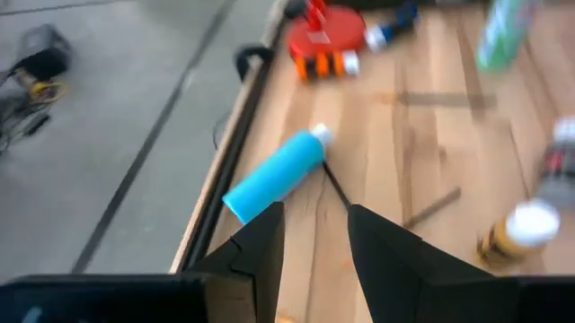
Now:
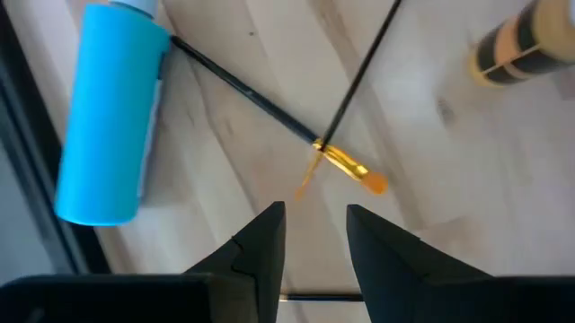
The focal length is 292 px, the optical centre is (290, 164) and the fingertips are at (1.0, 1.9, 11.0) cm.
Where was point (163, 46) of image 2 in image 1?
[317, 161]
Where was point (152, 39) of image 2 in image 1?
[317, 156]
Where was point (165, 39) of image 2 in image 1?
[320, 159]
